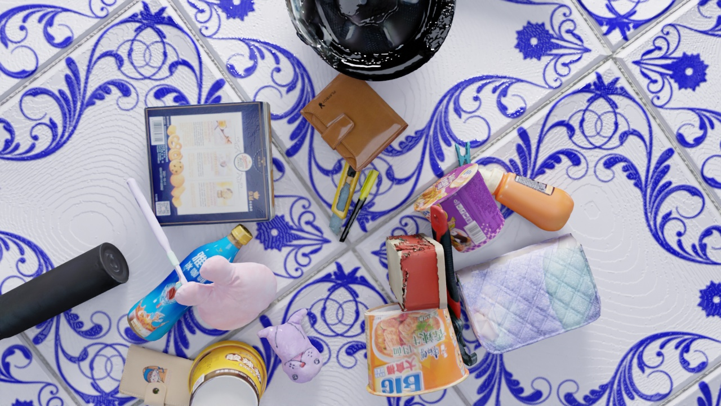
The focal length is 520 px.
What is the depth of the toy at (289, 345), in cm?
80.1
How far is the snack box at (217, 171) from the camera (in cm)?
78.2
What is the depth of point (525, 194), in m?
0.749
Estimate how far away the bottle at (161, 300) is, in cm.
78.2
